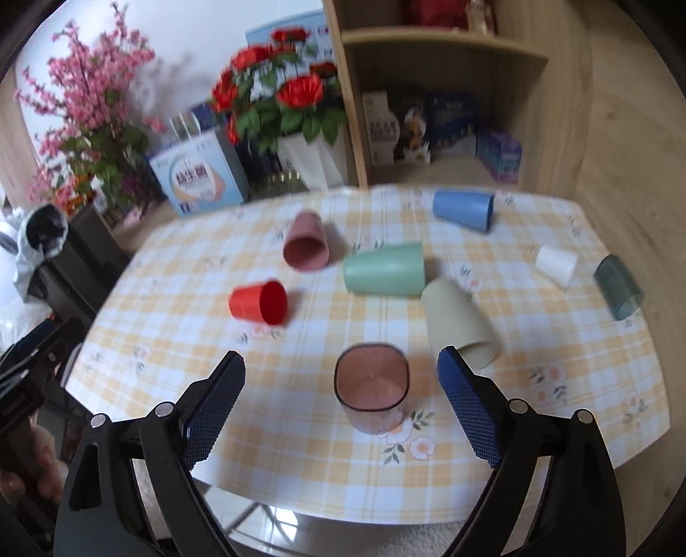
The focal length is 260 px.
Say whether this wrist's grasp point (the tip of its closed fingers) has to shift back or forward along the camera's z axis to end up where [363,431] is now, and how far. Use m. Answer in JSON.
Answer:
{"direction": "forward", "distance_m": 0.117}

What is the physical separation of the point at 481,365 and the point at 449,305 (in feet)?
0.270

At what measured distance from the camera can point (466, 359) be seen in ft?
0.907

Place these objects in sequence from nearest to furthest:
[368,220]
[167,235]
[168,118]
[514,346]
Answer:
[514,346] → [368,220] → [167,235] → [168,118]

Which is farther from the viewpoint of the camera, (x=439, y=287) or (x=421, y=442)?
(x=439, y=287)

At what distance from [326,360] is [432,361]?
13.1cm

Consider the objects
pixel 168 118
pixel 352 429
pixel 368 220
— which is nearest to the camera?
pixel 352 429

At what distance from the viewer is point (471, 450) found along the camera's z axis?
0.212 meters

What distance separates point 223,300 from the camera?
1.393 ft

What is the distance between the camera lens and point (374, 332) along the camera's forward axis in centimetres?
33.6

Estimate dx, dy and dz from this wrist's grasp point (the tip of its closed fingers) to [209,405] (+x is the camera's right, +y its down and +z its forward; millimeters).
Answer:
(-46, 6, -51)

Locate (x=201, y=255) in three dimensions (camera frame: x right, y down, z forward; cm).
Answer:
(-30.6, -6.6, 53.5)

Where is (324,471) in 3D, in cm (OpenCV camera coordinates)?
(-1.5, 19.6, 22.8)

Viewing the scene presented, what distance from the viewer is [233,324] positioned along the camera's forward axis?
1.262ft

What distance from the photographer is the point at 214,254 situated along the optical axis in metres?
0.524

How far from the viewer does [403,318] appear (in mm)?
341

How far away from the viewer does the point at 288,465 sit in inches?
9.33

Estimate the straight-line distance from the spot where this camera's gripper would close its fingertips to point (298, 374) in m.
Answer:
0.205

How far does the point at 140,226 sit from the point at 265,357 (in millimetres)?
944

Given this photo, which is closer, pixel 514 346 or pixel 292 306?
pixel 514 346

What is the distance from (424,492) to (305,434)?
0.476ft

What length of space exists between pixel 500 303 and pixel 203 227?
68.2 cm

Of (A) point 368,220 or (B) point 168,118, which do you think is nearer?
(A) point 368,220

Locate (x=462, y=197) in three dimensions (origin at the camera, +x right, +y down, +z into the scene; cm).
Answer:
(21.3, -15.0, 40.5)

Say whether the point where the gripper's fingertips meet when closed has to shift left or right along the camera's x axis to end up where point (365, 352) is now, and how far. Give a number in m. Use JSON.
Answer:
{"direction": "right", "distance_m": 0.021}

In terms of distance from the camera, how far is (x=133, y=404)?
12.03 inches

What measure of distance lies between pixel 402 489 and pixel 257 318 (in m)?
0.271
